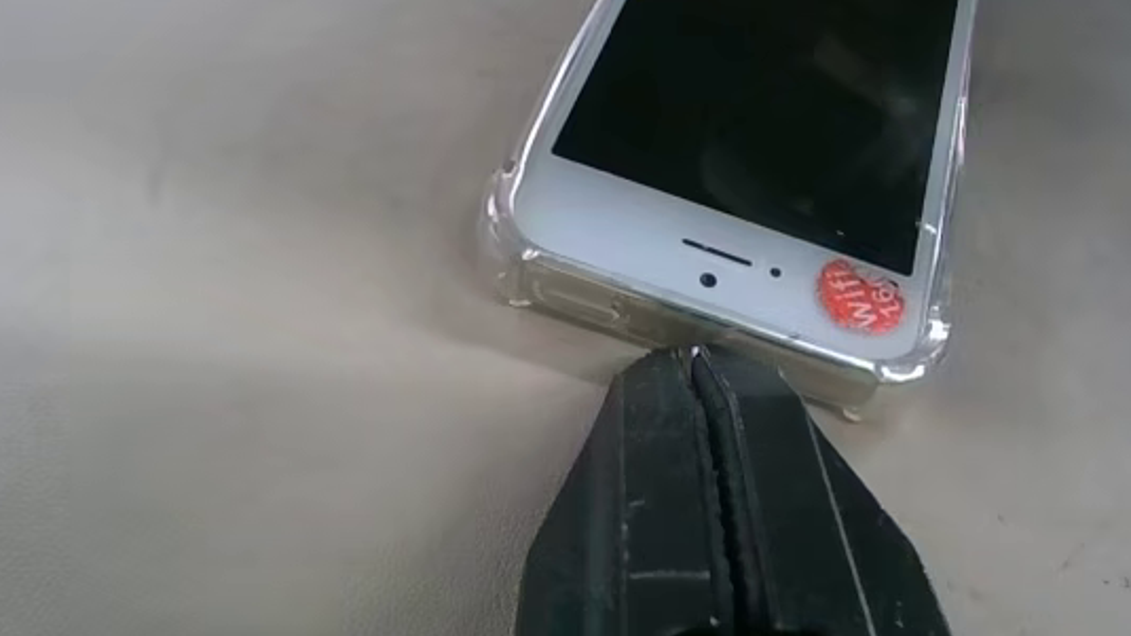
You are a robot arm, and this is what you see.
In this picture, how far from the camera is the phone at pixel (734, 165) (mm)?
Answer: 113 mm
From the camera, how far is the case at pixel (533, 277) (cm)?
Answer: 10.2 cm
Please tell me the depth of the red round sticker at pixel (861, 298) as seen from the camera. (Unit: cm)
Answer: 10.4 cm
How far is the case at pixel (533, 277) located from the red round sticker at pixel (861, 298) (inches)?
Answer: 1.6 in
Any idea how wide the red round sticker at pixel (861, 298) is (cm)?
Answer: 1.1 cm
